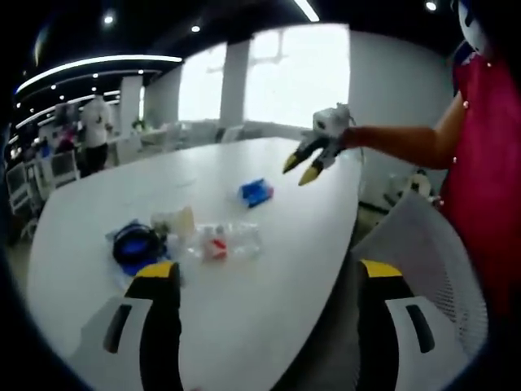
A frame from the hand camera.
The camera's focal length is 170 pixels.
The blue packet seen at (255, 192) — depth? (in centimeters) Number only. 53.5
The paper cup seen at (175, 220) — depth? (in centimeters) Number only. 30.3
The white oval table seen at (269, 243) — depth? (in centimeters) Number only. 35.2
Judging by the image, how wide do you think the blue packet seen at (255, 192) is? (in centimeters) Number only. 7.6
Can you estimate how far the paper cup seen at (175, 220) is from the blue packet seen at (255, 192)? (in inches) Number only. 11.0
